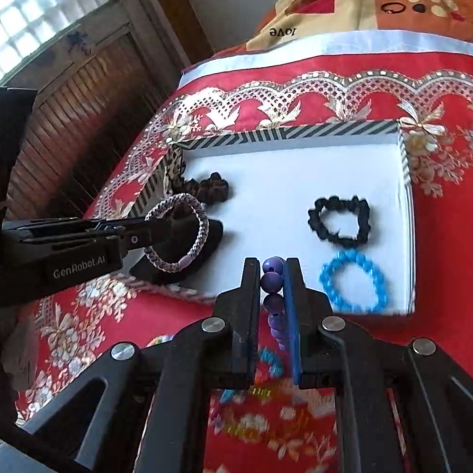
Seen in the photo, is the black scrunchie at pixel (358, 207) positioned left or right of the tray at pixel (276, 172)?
Right.
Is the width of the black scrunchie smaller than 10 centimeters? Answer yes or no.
Yes.
